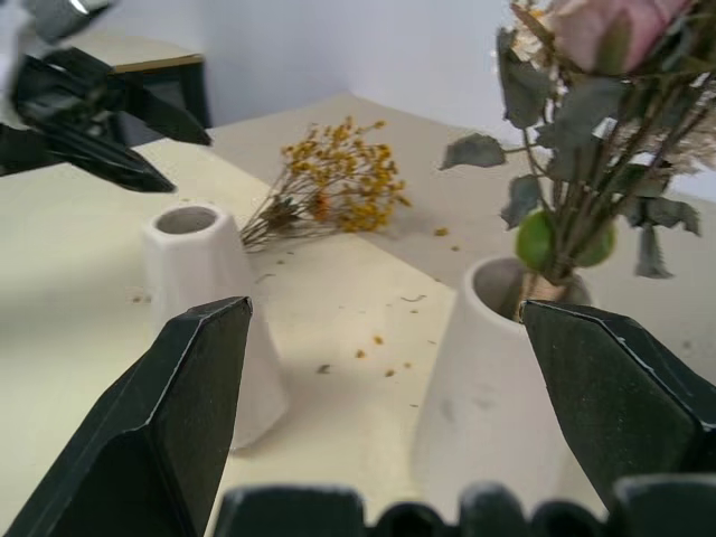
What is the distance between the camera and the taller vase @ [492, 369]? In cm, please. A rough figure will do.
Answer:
Roughly 18 centimeters.
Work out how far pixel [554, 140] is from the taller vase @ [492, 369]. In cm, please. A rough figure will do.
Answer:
Roughly 9 centimeters.
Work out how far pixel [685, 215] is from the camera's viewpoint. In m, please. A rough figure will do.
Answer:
Roughly 0.19 meters.
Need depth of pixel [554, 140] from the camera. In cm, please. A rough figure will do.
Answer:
Roughly 16 centimeters.
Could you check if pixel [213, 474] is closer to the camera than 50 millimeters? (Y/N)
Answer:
N.
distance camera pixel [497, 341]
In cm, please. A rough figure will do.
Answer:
Roughly 18 centimeters.
